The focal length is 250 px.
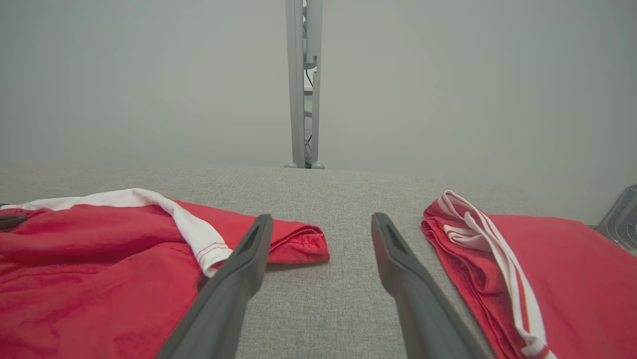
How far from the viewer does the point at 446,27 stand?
50.0cm

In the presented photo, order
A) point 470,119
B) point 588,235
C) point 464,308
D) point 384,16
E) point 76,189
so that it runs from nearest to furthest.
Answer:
1. point 464,308
2. point 588,235
3. point 76,189
4. point 384,16
5. point 470,119

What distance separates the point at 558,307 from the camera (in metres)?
0.148

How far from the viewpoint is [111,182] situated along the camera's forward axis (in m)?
0.316

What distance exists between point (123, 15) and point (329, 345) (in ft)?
2.427

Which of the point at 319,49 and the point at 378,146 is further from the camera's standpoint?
the point at 378,146

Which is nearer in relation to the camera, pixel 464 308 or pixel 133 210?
pixel 464 308

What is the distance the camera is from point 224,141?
2.136 feet

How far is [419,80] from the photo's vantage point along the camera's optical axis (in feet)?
1.834

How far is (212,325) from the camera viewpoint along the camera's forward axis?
0.192 feet

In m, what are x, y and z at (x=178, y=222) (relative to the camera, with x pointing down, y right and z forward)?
(0.018, -0.107, 0.189)

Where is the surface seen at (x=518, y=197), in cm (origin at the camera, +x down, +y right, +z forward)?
(-0.3, 28.2, 33.7)

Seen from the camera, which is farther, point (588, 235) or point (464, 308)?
point (588, 235)

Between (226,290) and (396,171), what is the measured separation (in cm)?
67.2

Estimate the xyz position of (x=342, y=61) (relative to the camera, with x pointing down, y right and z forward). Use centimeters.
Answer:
(-31.3, 5.5, 55.2)

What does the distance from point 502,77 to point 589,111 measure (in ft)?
0.828

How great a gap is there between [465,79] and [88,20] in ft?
2.785

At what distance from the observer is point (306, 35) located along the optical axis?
0.532 metres

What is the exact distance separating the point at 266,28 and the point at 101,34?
37.6 centimetres

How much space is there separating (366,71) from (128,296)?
0.588 metres

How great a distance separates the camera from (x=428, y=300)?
2.57 inches

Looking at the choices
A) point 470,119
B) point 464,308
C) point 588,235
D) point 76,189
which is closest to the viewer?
point 464,308

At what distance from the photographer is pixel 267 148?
0.660 metres
